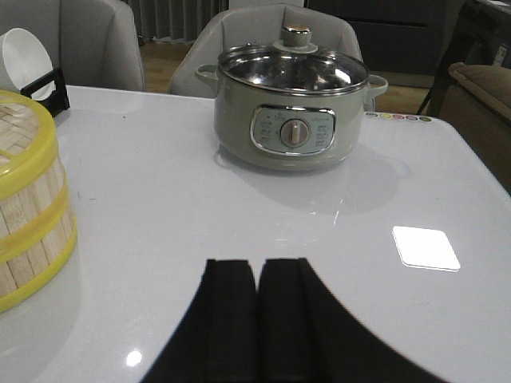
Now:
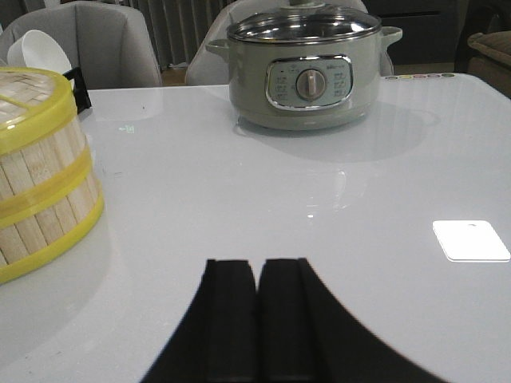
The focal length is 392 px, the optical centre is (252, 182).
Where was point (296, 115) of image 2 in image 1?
[277, 158]
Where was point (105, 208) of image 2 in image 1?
[78, 242]
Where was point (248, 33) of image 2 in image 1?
[238, 61]
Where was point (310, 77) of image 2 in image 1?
[295, 127]
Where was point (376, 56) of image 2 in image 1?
[360, 108]
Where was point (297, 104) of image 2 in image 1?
[279, 149]
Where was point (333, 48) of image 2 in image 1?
[319, 101]
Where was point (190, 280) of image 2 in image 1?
[157, 341]
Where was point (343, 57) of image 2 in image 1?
[328, 111]
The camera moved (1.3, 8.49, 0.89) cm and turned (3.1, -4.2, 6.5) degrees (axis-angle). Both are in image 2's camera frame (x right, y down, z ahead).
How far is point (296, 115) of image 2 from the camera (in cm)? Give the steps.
In image 1: (277, 158)
Lens distortion: small
Corrected for the turn = (277, 158) rotated by (-3.1, 4.2, -6.5) degrees = (304, 175)
Shift in y = 175 - 115 = 60 px
Pixels from centre = 175 - 182 = -7 px
Depth = (focal length * move down - pixels from centre * move ahead) / shift = (392 * 8.49 - (-7) * 0.89) / 60 = (3328.08 - (-6.23)) / 60 = 3334.31 / 60 = 55.6 cm
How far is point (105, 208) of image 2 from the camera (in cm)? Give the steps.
In image 1: (78, 242)
Lens distortion: small
Corrected for the turn = (78, 242) rotated by (-3.1, 4.2, -6.5) degrees = (118, 279)
Shift in y = 279 - 208 = 71 px
Pixels from centre = 279 - 182 = 97 px
Depth = (focal length * move down - pixels from centre * move ahead) / shift = (392 * 8.49 - 97 * 0.89) / 71 = (3328.08 - 86.33) / 71 = 3241.75 / 71 = 45.7 cm
